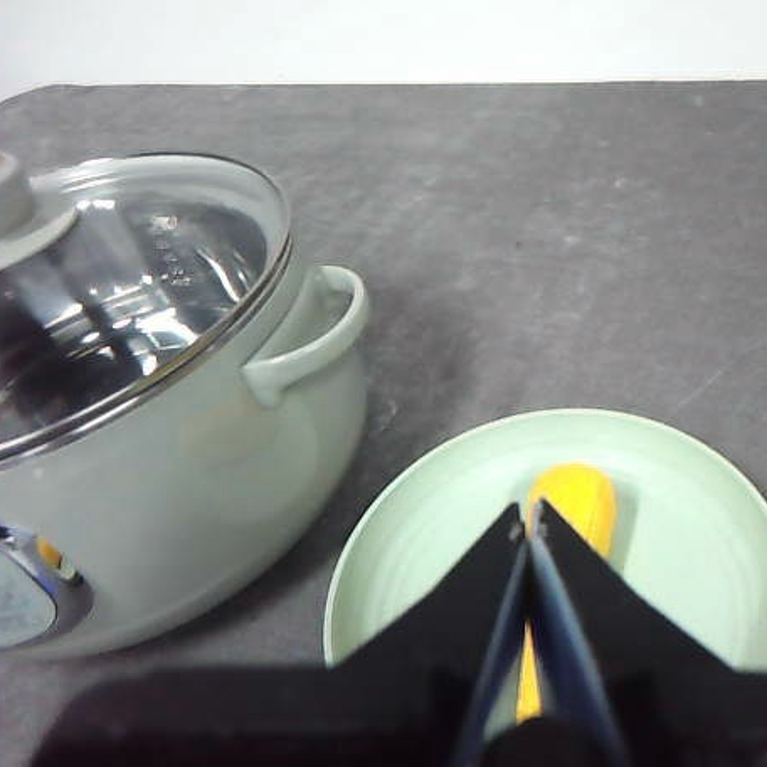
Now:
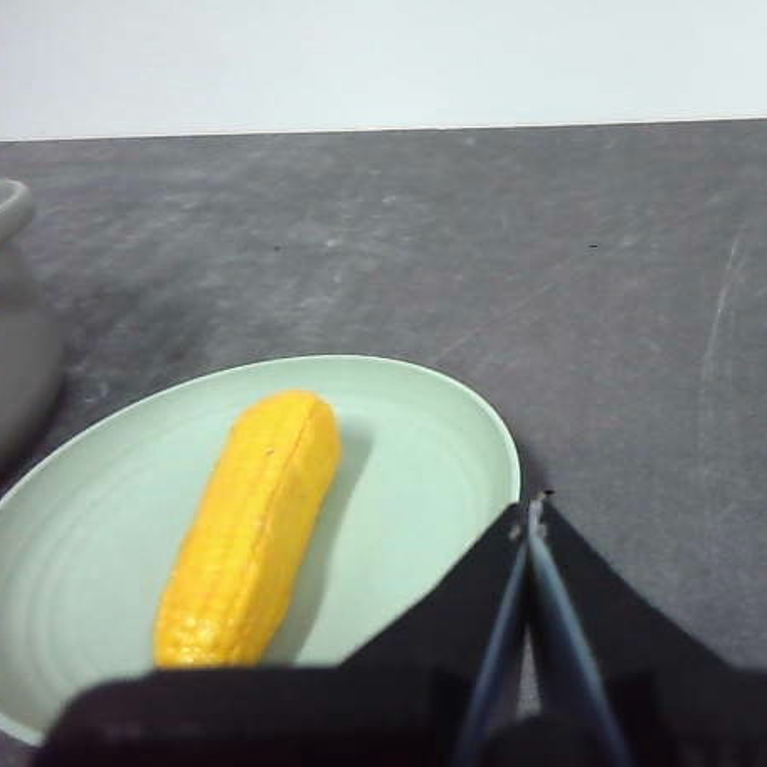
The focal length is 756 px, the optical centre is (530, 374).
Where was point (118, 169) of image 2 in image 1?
[357, 128]
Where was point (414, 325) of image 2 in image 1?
[662, 356]
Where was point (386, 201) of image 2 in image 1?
[618, 185]
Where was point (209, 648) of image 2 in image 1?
hidden
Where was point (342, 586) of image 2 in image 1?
hidden
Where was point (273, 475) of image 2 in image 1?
hidden
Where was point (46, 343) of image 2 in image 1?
[360, 387]
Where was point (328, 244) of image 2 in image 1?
[567, 242]
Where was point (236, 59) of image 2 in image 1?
[464, 10]
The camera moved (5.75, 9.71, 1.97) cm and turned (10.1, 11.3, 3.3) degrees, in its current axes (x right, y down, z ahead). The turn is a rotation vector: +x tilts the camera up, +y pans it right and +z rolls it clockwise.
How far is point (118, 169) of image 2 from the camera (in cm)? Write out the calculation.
In image 1: (357, 128)
Lens distortion: small
Without the rotation = (357, 128) rotated by (-10.1, -11.3, -3.3) degrees = (190, 272)
Parallax in y = 272 - 169 = 103 px
Pixels from centre = 272 - 374 = -102 px
Depth = (focal length * move down - pixels from centre * move ahead) / parallax = (756 * 9.71 - (-102) * 1.97) / 103 = (7340.76 - (-200.94)) / 103 = 7541.7 / 103 = 73.2 cm
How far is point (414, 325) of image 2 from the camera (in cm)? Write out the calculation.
In image 1: (662, 356)
Lens distortion: small
Without the rotation = (662, 356) rotated by (-10.1, -11.3, -3.3) degrees = (514, 487)
Parallax in y = 487 - 325 = 162 px
Pixels from centre = 487 - 374 = 113 px
Depth = (focal length * move down - pixels from centre * move ahead) / parallax = (756 * 9.71 - 113 * 1.97) / 162 = (7340.76 - 222.61) / 162 = 7118.15 / 162 = 43.9 cm
